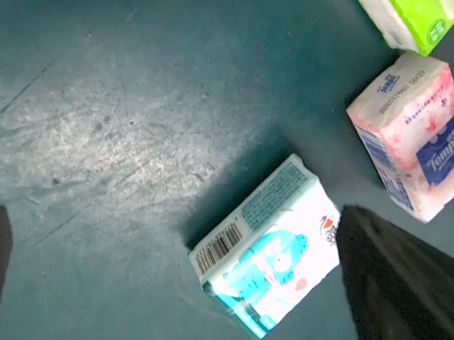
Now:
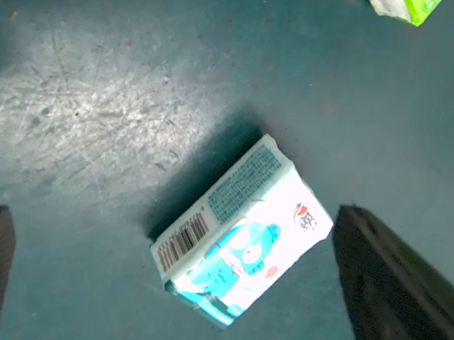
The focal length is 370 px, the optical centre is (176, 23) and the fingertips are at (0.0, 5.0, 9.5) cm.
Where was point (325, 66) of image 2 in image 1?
[345, 93]
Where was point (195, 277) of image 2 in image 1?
[231, 280]
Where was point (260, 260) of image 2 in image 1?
[290, 269]
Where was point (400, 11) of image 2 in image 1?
[409, 43]
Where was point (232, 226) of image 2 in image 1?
[263, 233]
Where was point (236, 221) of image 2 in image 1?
[267, 228]
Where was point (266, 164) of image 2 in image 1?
[293, 178]
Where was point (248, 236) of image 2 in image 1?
[278, 243]
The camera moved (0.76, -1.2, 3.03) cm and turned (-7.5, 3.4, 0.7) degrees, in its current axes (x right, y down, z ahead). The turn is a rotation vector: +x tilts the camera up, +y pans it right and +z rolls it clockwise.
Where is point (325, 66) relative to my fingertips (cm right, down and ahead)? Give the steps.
Same point in image 1: (345, 93)
Lens distortion: small, but non-square pixels can throw off triangulation
Estimated depth ≈ 18.1 cm
Right of the camera = (x - centre x) · depth / focal length = (325 - 176) · 18.1 / 370 = 7.3 cm
Down from the camera = (y - centre y) · depth / focal length = (66 - 23) · 18.1 / 370 = 2.1 cm
From the fingertips = (right, down, depth) - fingertips = (7.3, 2.1, 18.1) - (0.0, 5.0, 9.5) = (7.3, -2.9, 8.6) cm
Would closing now pinch that exact spot? no
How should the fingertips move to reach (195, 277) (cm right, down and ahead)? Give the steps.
Same point in image 1: (231, 280)
Lens distortion: small
Without the rotation = (231, 280) rotated by (7.5, -3.4, -0.7) degrees = (208, 212)
Shift in y = 212 - 277 = -65 px
Pixels from centre = 212 - 23 = 189 px
Depth = (focal length · move down - pixels from centre · move ahead) / shift = (370 · (-1.2) - 189 · 3.03) / (-65) = (-444 - 572.67) / (-65) = -1016.67 / (-65) = 15.6 cm
Right of the camera ≈ 0.8 cm
Down from the camera ≈ 10.1 cm
From the fingertips = (right, down, depth) - fingertips = (0.8, 10.1, 15.6) - (0.0, 5.0, 9.5) = (0.8, 5.1, 6.1) cm
Would closing now pinch that exact spot? no
